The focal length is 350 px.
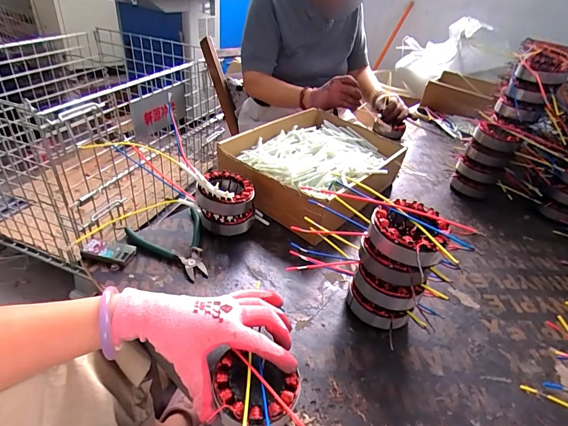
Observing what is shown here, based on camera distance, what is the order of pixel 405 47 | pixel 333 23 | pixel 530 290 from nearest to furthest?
pixel 530 290
pixel 333 23
pixel 405 47

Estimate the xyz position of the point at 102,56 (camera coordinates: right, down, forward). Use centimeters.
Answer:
(-81.1, -69.7, 156.0)

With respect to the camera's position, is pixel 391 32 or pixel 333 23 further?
pixel 391 32

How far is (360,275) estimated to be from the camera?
17.24 inches

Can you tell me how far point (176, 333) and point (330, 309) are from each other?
21.6 cm

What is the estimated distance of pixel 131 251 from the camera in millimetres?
501

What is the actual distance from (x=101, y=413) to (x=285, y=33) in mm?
891

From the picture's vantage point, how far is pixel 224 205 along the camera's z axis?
20.02 inches

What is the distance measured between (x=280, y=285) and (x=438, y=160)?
0.597 metres

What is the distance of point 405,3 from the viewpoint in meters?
1.753

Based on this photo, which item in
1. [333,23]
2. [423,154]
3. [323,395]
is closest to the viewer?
[323,395]

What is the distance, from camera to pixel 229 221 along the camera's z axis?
1.757ft

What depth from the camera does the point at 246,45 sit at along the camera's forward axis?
3.216 ft

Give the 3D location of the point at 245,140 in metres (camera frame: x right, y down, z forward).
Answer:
(-0.073, -0.138, 0.662)

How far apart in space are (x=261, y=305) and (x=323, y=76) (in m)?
0.894

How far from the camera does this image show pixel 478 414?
38.1cm

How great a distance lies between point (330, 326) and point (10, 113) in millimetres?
1012

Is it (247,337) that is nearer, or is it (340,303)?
(247,337)

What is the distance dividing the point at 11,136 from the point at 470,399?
3.881 feet

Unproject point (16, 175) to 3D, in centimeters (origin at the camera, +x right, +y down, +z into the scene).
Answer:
(-77.0, -10.7, 100.7)

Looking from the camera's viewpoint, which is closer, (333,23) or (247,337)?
(247,337)

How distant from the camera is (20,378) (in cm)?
31.5

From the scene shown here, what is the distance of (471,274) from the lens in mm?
563
